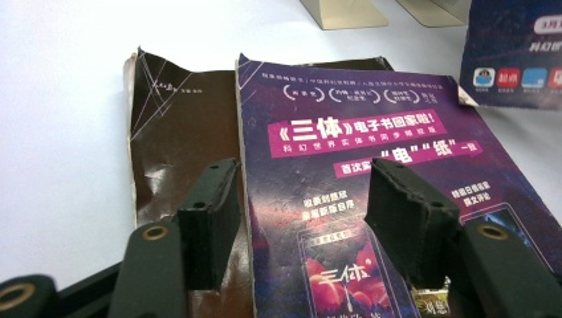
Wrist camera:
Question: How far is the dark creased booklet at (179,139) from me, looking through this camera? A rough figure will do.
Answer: 17 cm from the camera.

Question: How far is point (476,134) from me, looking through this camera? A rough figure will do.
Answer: 20 cm from the camera.

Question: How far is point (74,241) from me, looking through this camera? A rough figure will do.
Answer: 14 cm from the camera.

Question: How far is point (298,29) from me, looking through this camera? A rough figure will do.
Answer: 27 cm from the camera.

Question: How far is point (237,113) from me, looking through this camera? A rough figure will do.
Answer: 18 cm from the camera.

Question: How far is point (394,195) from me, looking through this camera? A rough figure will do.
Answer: 8 cm from the camera.

